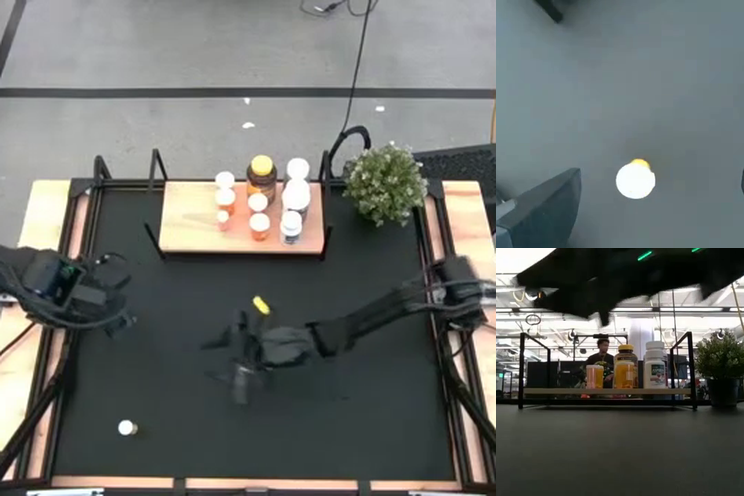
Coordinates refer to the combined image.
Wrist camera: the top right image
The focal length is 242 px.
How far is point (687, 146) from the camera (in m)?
0.245
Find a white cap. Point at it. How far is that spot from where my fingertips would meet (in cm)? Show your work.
Where the fingertips would meet: pixel (661, 178), depth ≈ 11.0 cm
White cap: pixel (636, 181), depth ≈ 18.6 cm
Ahead = object depth - fingertip depth = 18.6 - 11.0 = 7.6 cm
Right of the fingertips ≈ -1.2 cm
Down from the fingertips ≈ 1.6 cm
Distance = sqrt(ahead^2 + right^2 + down^2) = sqrt(7.6^2 + (-1.2)^2 + 1.6^2) = 7.9 cm
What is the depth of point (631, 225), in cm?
24.9
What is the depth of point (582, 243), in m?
0.251
